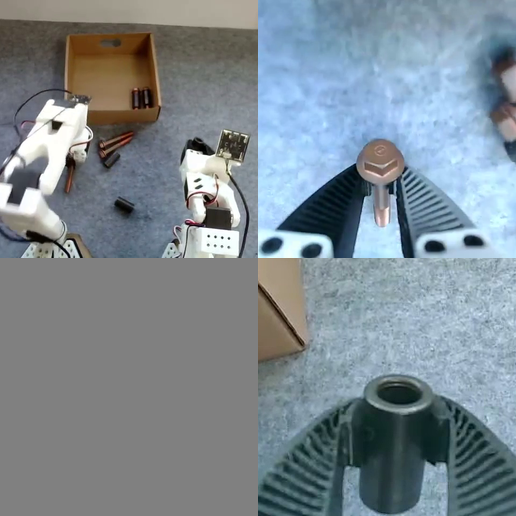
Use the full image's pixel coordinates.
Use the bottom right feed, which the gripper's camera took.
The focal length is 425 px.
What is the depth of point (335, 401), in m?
0.215
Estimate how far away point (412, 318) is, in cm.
23.5
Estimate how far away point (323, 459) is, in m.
0.097
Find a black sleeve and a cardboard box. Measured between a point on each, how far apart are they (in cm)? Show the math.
Black sleeve: pixel (394, 468), depth ≈ 11.6 cm
Cardboard box: pixel (258, 307), depth ≈ 19.4 cm
Gap across the image ≈ 8.5 cm
Depth gap = 19.4 - 11.6 = 7.8 cm
Straight-line distance = √(gap across the image² + depth gap²) = √(8.5² + 7.8²) = 11.5 cm
